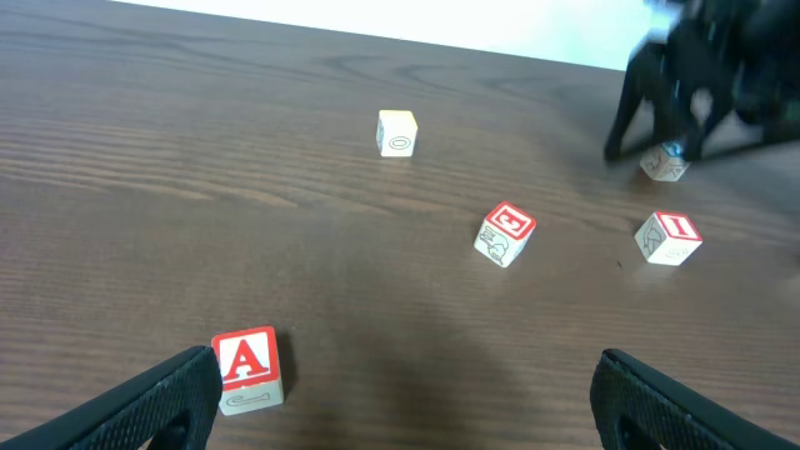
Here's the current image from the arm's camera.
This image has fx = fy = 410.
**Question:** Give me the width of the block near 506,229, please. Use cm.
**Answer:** 3.3 centimeters

